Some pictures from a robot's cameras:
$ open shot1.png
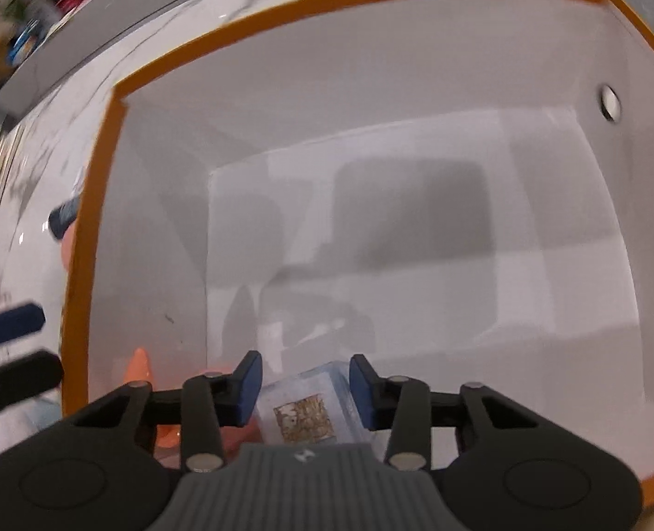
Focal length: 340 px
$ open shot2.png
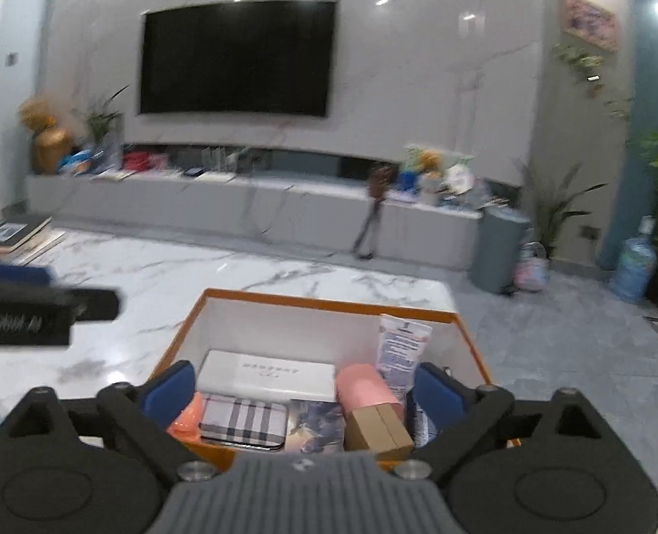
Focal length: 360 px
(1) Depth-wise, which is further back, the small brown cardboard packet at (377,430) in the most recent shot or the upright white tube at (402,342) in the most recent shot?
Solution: The upright white tube.
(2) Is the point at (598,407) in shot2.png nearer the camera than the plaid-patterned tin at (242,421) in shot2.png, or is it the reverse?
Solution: The plaid-patterned tin at (242,421) in shot2.png.
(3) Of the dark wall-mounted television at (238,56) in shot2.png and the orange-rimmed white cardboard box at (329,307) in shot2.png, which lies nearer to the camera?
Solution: The orange-rimmed white cardboard box.
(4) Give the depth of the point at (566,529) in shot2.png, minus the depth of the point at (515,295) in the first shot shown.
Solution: -14.4cm.
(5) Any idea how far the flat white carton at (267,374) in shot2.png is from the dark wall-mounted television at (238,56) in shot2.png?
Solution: Around 195.7cm.
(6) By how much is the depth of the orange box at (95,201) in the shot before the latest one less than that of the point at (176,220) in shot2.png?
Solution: 189.2cm.
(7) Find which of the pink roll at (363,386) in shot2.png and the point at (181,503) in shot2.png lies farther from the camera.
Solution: The pink roll at (363,386) in shot2.png.
